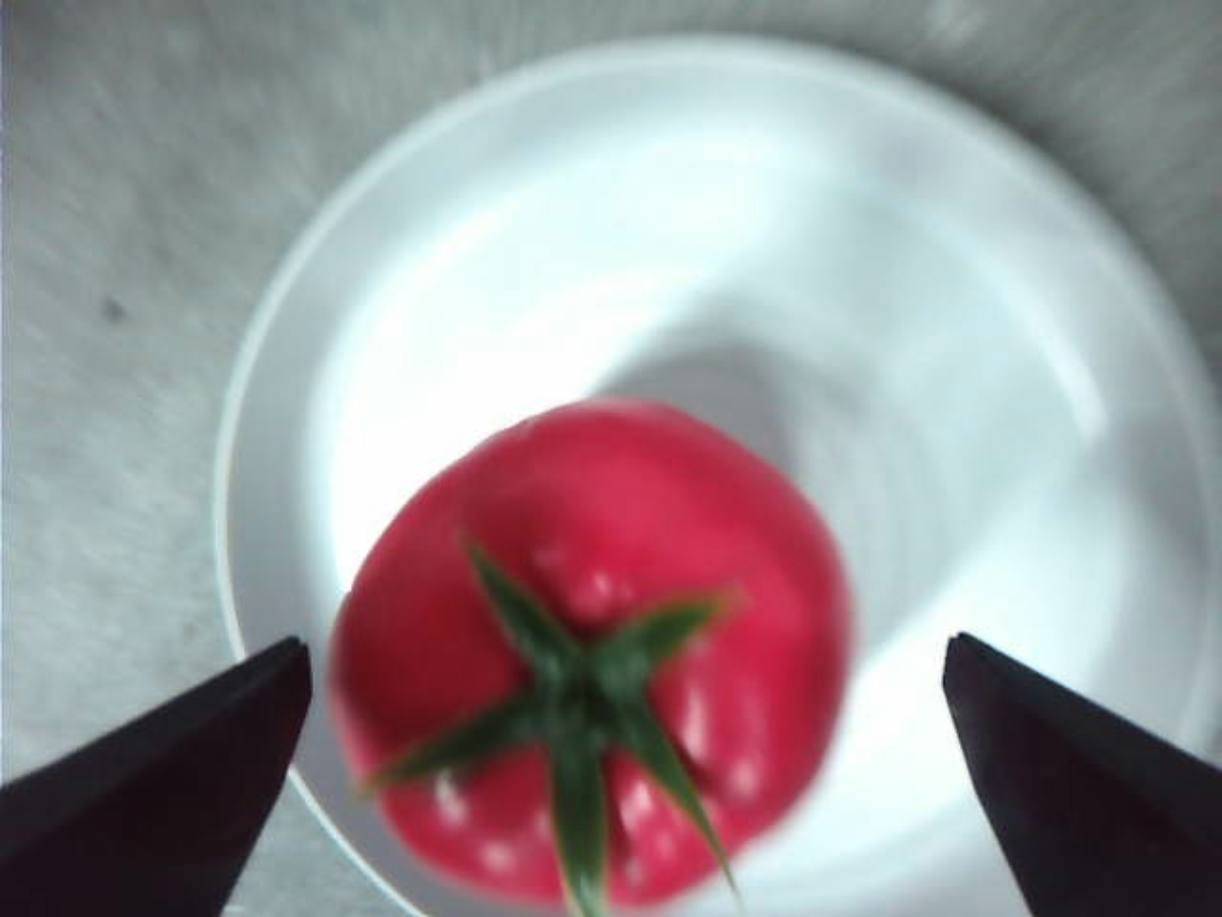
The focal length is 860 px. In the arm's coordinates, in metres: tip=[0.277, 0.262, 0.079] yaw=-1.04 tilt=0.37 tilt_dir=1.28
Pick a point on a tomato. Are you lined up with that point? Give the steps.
Tomato: pixel (596, 652)
Going straight down, the gripper lands at: (633, 663)
Offset right in the image ≈ -0.002 m
Offset up in the image ≈ 0.005 m
Image right, in the arm's axes = (cos(yaw), sin(yaw)) = (cos(-1.04), sin(-1.04)) = (0.506, -0.862)
Image up, in the arm's axes = (-sin(yaw), cos(yaw)) = (0.862, 0.506)
Move = offset right × image right + offset up × image up = -0.002 × (0.506, -0.862) + 0.005 × (0.862, 0.506) = (0.003, 0.004) m
Target = tip + move = (0.277, 0.262) + (0.003, 0.004) = (0.280, 0.266) m
Length of the move = √(0.003² + 0.004²) = 0.005 m
Lined up (within 0.02 m)? 0.005 < 0.02, so yes
